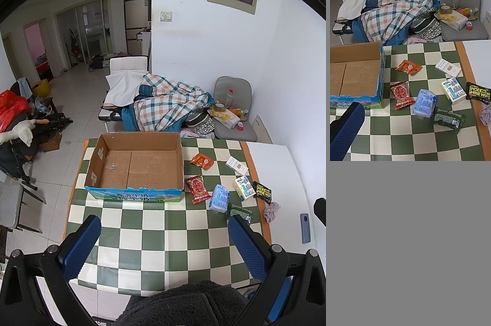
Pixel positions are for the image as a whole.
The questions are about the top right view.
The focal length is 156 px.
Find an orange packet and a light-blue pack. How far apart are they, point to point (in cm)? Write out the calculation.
Orange packet: pixel (409, 67), depth ≈ 67.9 cm
Light-blue pack: pixel (425, 102), depth ≈ 54.8 cm
Offset in the image plane ≈ 14.1 cm
Depth offset = 67.9 - 54.8 = 13.1 cm
Distance = sqrt(offset in the image plane^2 + depth offset^2) = sqrt(14.1^2 + 13.1^2) = 19.2 cm
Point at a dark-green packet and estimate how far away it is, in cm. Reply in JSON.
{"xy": [448, 119], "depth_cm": 51.5}
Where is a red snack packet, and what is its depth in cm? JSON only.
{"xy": [401, 94], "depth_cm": 59.5}
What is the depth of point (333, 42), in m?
1.70
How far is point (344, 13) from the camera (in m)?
1.26
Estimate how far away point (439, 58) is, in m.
0.74
